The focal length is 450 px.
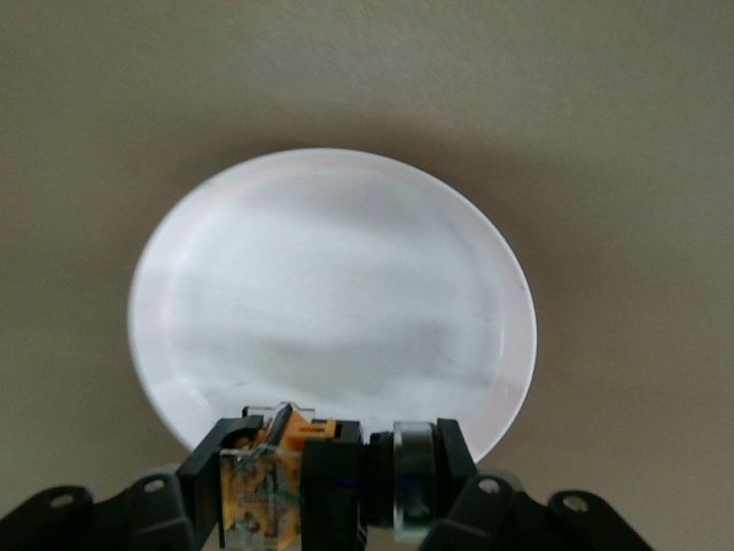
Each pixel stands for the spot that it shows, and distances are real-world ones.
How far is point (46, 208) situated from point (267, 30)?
132 mm

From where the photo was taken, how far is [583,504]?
0.101m

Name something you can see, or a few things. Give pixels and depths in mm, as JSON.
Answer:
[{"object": "orange switch", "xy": [293, 478], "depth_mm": 127}]

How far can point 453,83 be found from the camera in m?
0.178

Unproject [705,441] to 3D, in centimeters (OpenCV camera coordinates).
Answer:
(17.7, 8.6, 23.2)

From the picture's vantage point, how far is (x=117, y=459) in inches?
10.06

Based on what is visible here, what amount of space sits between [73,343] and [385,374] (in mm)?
163

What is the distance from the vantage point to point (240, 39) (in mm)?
176

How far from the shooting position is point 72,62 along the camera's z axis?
0.597ft

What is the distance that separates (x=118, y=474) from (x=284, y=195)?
200mm

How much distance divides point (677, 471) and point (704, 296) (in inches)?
4.06

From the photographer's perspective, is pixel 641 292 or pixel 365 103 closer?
pixel 365 103

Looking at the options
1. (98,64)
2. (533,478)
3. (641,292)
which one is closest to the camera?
(98,64)

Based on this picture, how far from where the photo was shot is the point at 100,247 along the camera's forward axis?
210 mm

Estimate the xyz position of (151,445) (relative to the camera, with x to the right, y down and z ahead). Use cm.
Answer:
(-12.4, 9.6, 25.1)

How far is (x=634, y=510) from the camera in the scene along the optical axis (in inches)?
9.82

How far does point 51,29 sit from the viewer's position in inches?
7.00

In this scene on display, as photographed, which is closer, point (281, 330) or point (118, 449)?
point (281, 330)
